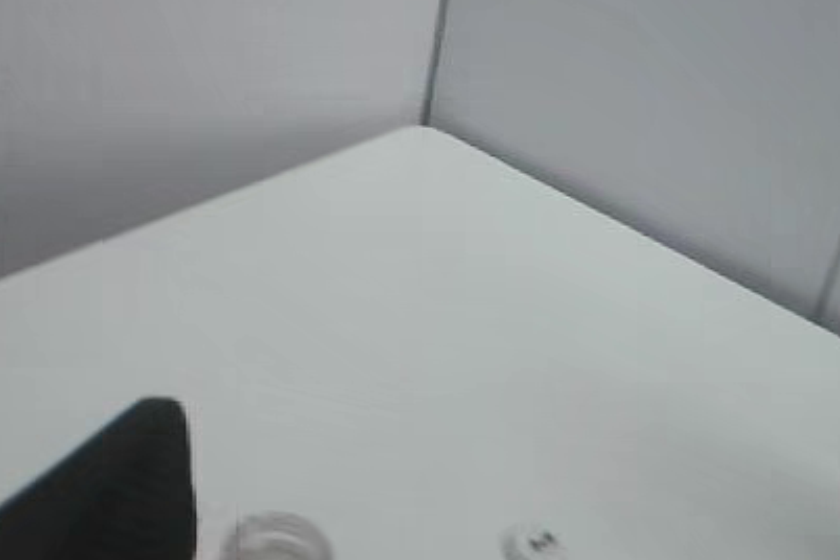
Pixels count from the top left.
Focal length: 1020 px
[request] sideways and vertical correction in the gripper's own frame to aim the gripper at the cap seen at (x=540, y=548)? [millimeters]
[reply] right by 14 mm / down by 293 mm
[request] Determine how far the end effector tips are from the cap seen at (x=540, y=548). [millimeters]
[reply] 433 mm
